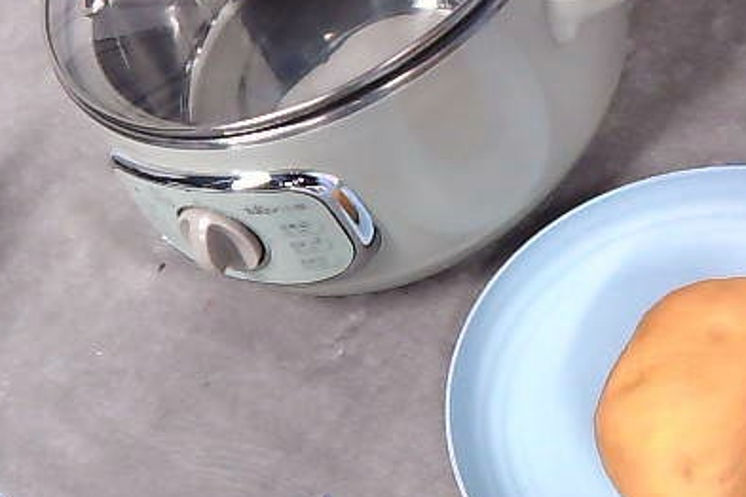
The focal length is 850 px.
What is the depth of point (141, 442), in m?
0.44
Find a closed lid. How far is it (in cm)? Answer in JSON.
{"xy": [289, 10], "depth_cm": 46.1}
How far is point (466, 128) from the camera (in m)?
0.32
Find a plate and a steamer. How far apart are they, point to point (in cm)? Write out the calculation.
Plate: pixel (532, 450), depth ≈ 35.8 cm
Steamer: pixel (441, 126), depth ≈ 31.6 cm
Gap across the image ≈ 13.2 cm
Depth gap = 35.8 - 31.6 = 4.2 cm
Distance = sqrt(gap across the image^2 + depth gap^2) = sqrt(13.2^2 + 4.2^2) = 13.9 cm
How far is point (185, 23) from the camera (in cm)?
43.3
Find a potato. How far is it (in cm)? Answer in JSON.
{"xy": [699, 401], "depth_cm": 28.7}
